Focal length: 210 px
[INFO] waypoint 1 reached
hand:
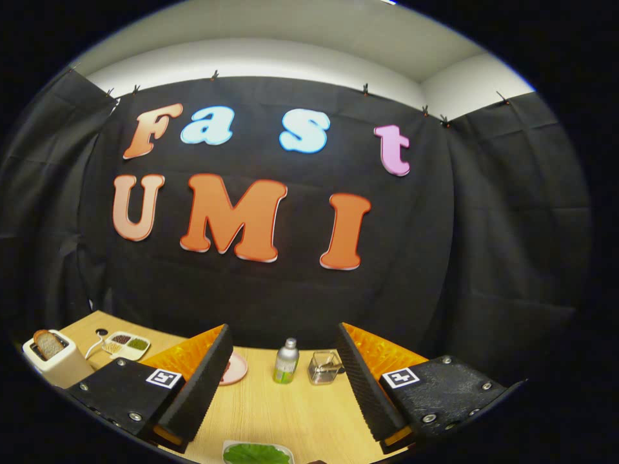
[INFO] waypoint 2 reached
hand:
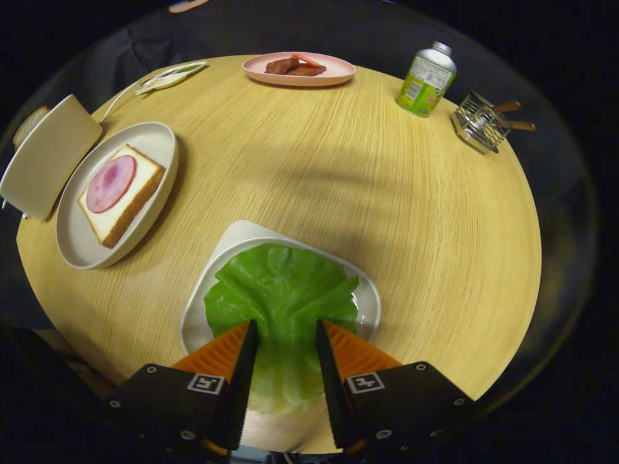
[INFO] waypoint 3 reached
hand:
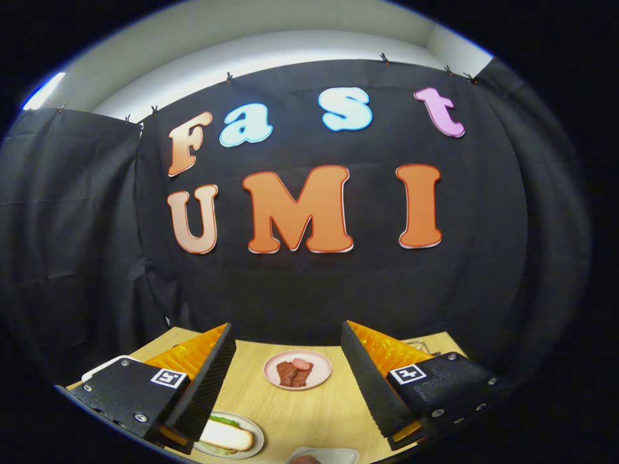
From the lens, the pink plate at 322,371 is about 487 mm away.
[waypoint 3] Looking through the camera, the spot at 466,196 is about 602 mm away.
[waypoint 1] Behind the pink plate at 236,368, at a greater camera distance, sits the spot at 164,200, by 219 mm.
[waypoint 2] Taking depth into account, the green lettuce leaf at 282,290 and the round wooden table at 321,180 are 119 mm apart.
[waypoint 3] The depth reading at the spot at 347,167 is 679 mm.
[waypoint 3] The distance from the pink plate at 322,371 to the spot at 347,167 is 740 mm.
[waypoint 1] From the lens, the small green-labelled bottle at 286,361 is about 430 mm away.
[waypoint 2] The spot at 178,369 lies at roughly 60 mm from the camera.
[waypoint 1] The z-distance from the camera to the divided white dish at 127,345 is 376 mm.
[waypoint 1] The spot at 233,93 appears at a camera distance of 779 mm.
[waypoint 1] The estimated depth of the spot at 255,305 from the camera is 718 mm.
